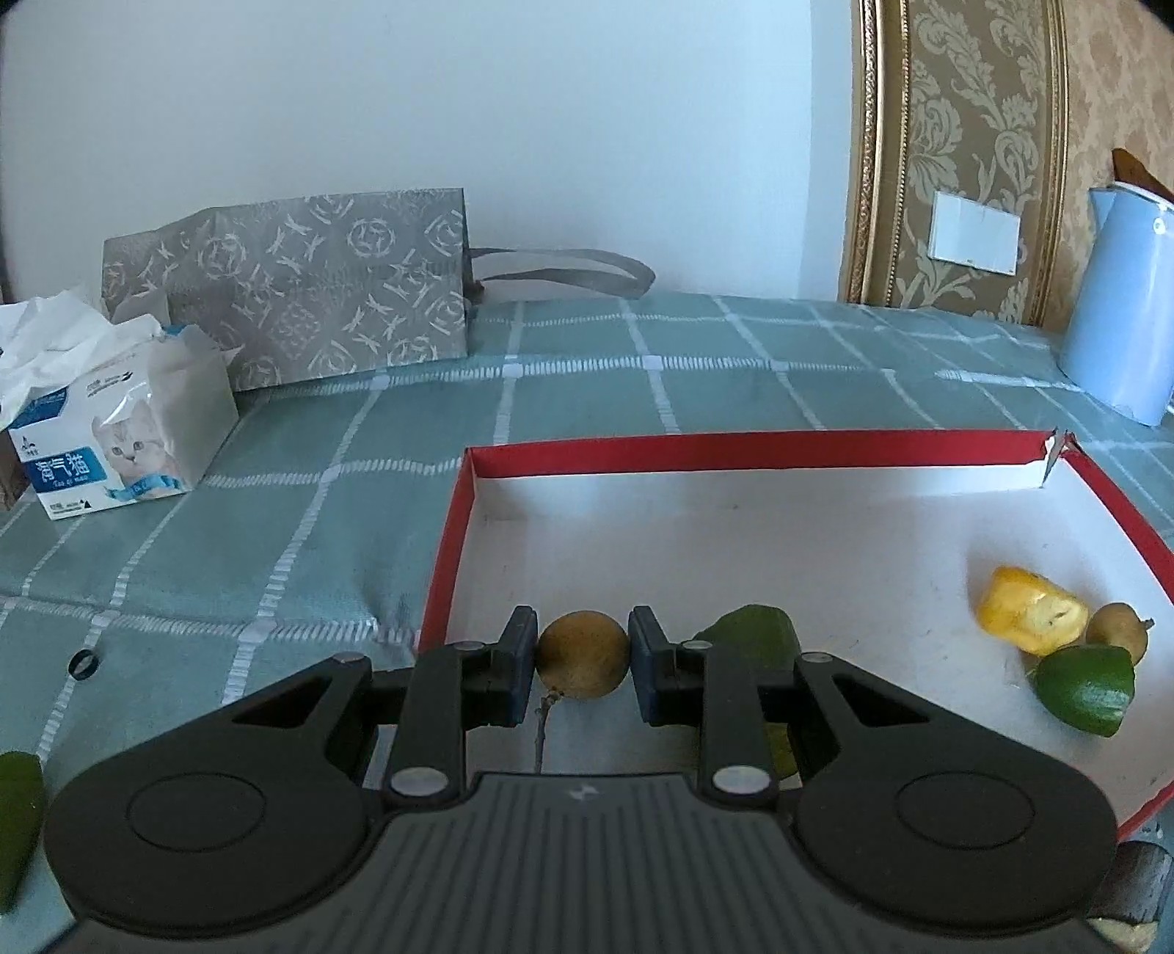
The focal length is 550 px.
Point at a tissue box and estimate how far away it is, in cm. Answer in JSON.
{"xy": [144, 422], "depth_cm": 21.4}
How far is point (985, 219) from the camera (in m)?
0.511
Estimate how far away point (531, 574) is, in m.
0.200
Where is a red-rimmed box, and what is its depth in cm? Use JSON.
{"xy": [878, 538], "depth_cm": 21.0}
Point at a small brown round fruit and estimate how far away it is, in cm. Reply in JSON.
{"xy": [580, 657], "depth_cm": 13.0}
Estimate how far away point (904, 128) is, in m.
0.449
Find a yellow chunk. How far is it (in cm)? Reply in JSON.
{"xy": [1025, 607], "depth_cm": 14.4}
